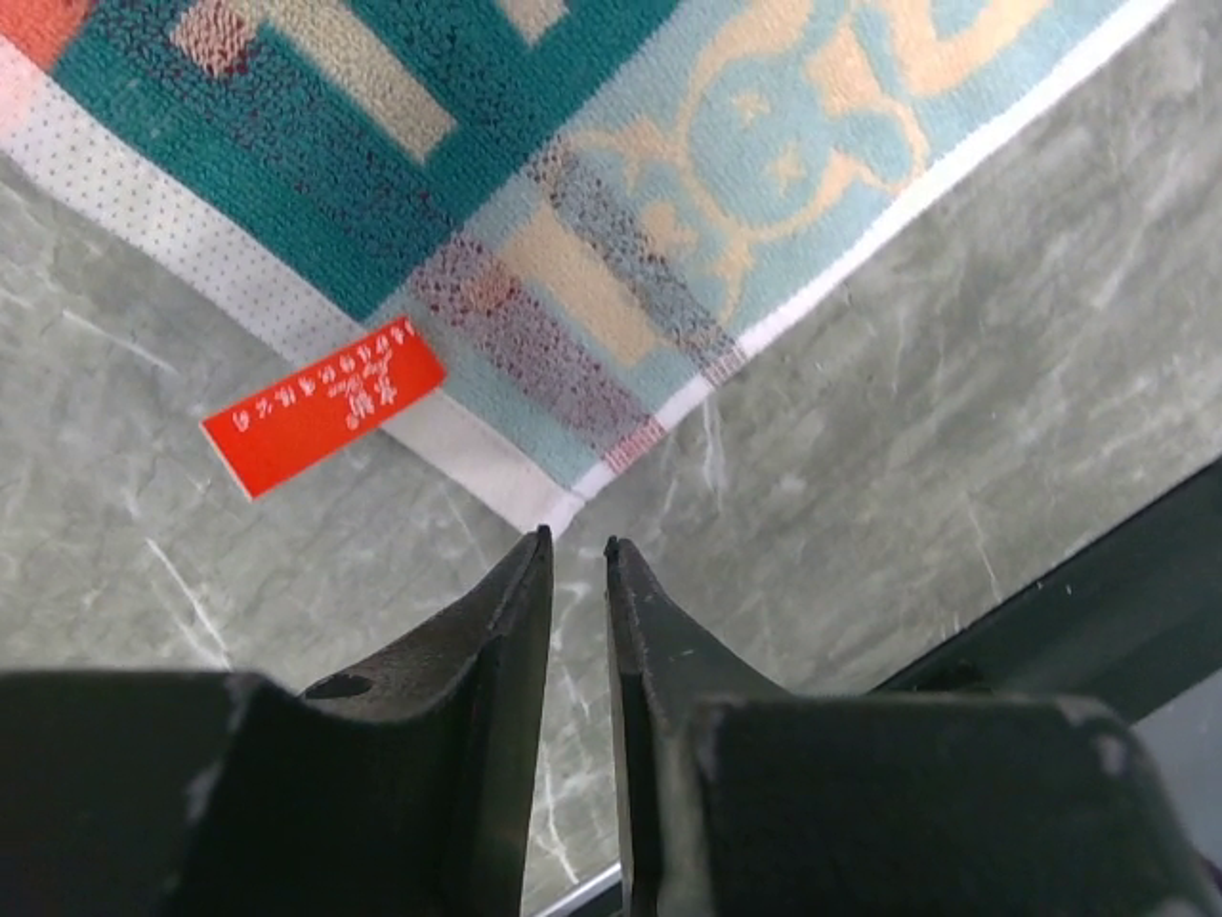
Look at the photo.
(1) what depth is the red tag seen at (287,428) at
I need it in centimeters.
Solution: About 12.6 centimeters.
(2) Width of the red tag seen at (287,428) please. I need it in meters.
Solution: Probably around 0.014 meters.
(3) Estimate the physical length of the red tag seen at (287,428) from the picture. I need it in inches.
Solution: It comes to about 1.7 inches.
